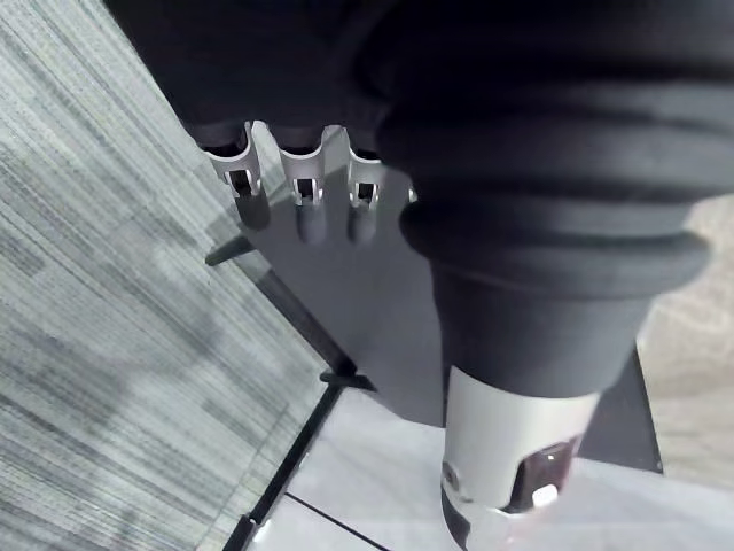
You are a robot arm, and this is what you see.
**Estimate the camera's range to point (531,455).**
71 mm

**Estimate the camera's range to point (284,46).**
66 mm

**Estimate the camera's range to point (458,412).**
77 mm

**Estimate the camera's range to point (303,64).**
70 mm

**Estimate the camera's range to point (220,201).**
673 mm

